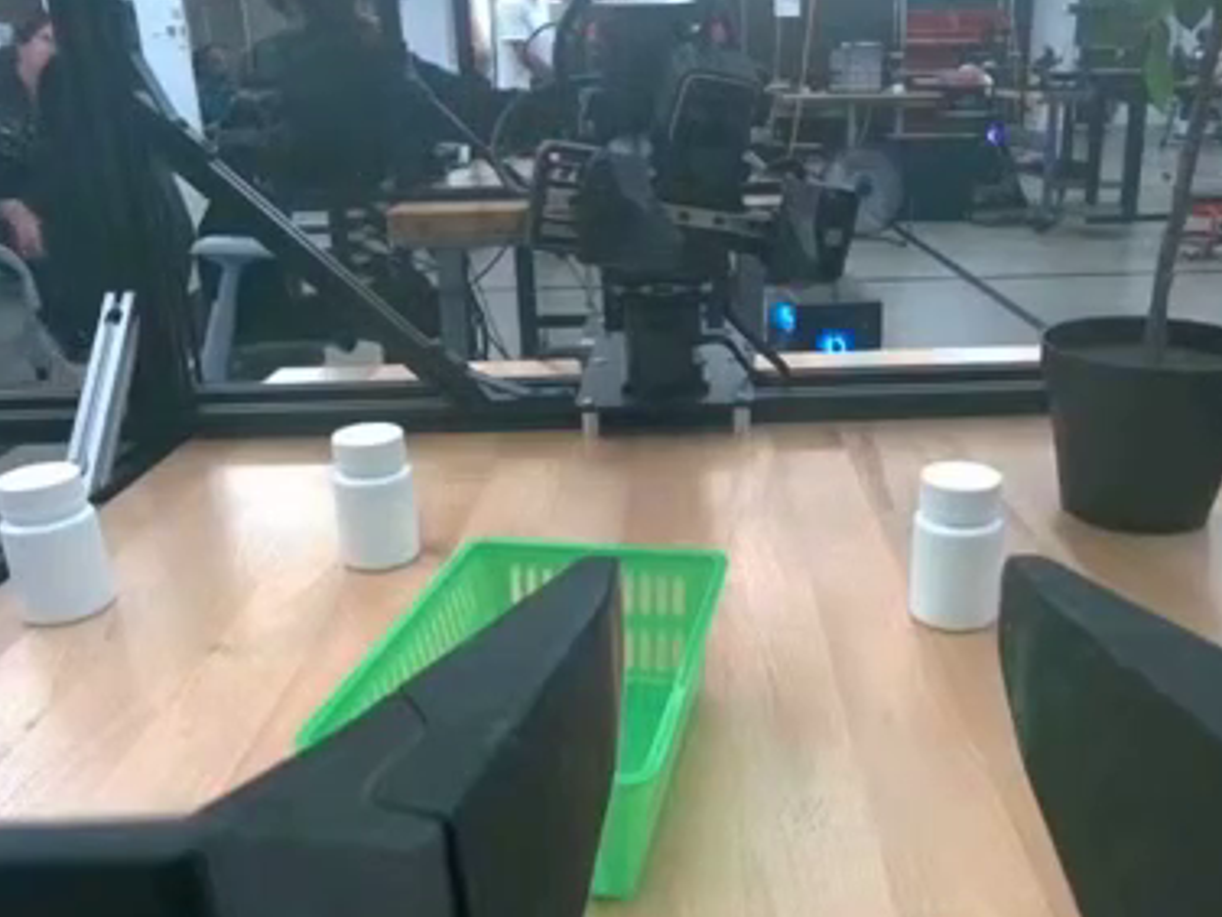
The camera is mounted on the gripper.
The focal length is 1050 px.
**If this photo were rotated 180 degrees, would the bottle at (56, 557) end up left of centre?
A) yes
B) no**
B)

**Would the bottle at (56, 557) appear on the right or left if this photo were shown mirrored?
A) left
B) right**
B)

